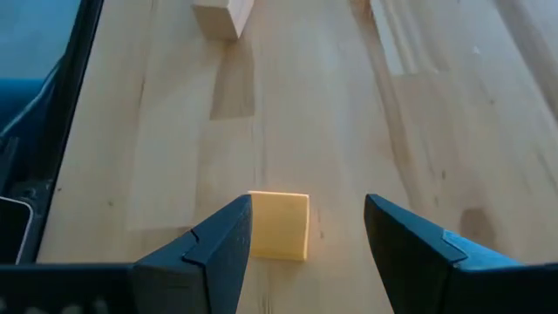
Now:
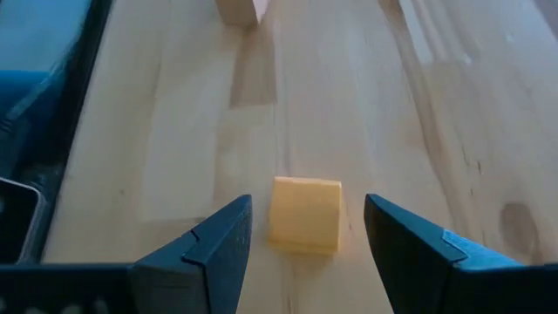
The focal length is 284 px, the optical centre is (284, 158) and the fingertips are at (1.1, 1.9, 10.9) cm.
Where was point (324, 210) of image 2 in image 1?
[293, 221]
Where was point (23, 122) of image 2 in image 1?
[14, 140]
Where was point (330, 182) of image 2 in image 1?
[299, 195]
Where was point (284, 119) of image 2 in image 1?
[262, 131]
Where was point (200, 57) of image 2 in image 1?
[182, 71]
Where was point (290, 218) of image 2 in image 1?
[262, 229]
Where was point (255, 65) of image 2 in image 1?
[236, 79]
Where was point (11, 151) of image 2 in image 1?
[2, 167]
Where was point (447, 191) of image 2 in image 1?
[413, 199]
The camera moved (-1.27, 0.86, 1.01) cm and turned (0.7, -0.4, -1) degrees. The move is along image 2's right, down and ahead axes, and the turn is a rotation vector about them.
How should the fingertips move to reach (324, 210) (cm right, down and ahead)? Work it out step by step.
In image 1: (293, 221)
Lens distortion: small
With the camera's turn undone = (293, 221) rotated by (-0.7, 0.4, 1) degrees = (294, 225)
Parallax in x = 294 - 324 = -30 px
Pixels from centre = 294 - 284 = 10 px
Depth = (focal length · move right - pixels from centre · move ahead) / parallax = (284 · (-1.27) - 10 · 1.01) / (-30) = (-360.68 - 10.1) / (-30) = -370.78 / (-30) = 12.4 cm
Right of the camera = (x - centre x) · depth / focal length = (324 - 284) · 12.4 / 284 = 1.7 cm
Down from the camera = (y - centre y) · depth / focal length = (210 - 158) · 12.4 / 284 = 2.3 cm
Offset = (right, down, depth) - fingertips = (1.7, 2.3, 12.4) - (1.1, 1.9, 10.9) = (0.6, 0.4, 1.5) cm
Between the fingers? maybe
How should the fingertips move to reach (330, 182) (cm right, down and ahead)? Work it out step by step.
In image 1: (299, 195)
Lens distortion: small
With the camera's turn undone = (299, 195) rotated by (-0.7, 0.4, 1) degrees = (300, 199)
Parallax in x = 300 - 330 = -30 px
Pixels from centre = 300 - 284 = 16 px
Depth = (focal length · move right - pixels from centre · move ahead) / parallax = (284 · (-1.27) - 16 · 1.01) / (-30) = (-360.68 - 16.16) / (-30) = -376.84 / (-30) = 12.6 cm
Right of the camera = (x - centre x) · depth / focal length = (330 - 284) · 12.6 / 284 = 2.0 cm
Down from the camera = (y - centre y) · depth / focal length = (182 - 158) · 12.6 / 284 = 1.1 cm
Offset = (right, down, depth) - fingertips = (2.0, 1.1, 12.6) - (1.1, 1.9, 10.9) = (0.9, -0.8, 1.7) cm
Between the fingers? no
